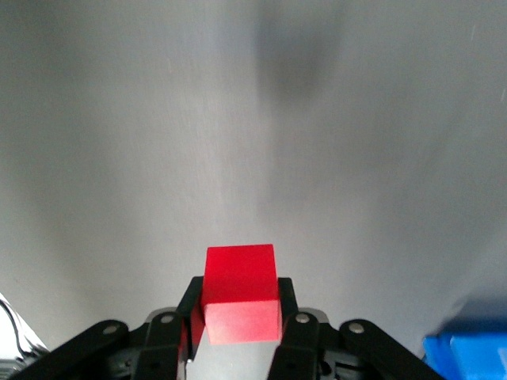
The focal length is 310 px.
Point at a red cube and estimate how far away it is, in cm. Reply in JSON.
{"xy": [240, 301], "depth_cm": 12.9}
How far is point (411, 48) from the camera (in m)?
0.20
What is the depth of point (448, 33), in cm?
19.6
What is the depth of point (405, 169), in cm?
25.9
